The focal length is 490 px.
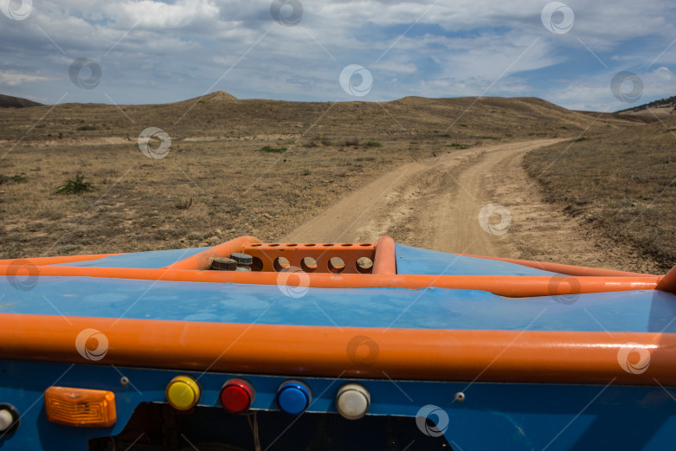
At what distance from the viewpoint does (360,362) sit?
1318mm

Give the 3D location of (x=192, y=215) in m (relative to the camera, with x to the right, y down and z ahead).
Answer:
(-3.42, -0.24, 11.58)

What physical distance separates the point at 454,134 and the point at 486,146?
45.5ft

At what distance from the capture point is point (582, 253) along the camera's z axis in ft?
26.7

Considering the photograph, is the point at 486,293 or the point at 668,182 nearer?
the point at 486,293

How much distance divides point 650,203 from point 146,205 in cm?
1182

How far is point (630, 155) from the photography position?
1855 cm

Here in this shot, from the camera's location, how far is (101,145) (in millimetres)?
37121

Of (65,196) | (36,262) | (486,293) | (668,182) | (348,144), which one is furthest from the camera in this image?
(348,144)

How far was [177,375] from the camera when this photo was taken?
142 cm

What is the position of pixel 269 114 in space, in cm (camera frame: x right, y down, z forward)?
(-875, -1419, 6296)

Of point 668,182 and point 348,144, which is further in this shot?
point 348,144

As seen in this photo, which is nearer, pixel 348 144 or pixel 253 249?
pixel 253 249

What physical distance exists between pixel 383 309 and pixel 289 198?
11569 mm

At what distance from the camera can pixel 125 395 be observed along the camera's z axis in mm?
1438

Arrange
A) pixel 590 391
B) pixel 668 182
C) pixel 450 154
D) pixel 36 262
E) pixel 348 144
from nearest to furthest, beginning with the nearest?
pixel 590 391 → pixel 36 262 → pixel 668 182 → pixel 450 154 → pixel 348 144

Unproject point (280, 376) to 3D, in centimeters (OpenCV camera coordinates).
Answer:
(-16, 42, 137)

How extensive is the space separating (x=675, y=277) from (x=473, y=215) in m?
9.55

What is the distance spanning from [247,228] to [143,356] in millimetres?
8925

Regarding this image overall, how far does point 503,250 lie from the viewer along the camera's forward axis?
848 cm

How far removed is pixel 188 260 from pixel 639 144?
24.8 m

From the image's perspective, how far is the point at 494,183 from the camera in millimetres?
16037

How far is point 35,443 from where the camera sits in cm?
150
